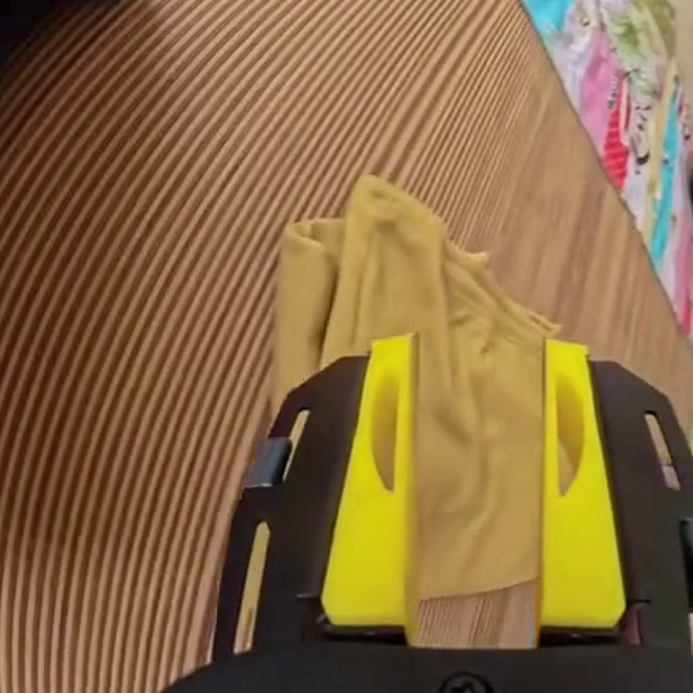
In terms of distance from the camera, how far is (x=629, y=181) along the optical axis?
2.226 feet

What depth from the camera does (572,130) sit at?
526mm

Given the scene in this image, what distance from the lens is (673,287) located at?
841 millimetres

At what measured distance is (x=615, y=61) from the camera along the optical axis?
649mm

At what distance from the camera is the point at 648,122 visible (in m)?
0.743

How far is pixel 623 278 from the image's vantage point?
63.6 centimetres

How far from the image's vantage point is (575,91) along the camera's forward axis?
54.8 cm
